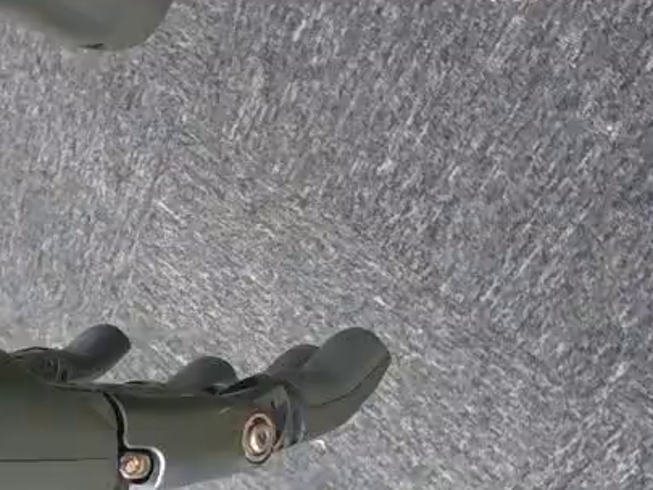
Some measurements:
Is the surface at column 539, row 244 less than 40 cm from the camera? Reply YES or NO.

NO

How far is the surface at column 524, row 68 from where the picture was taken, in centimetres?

60.6

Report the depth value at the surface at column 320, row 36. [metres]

0.677

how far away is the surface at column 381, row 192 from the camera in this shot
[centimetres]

69.9

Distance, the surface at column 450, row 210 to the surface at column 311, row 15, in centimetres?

22.4

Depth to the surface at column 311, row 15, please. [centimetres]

67.6

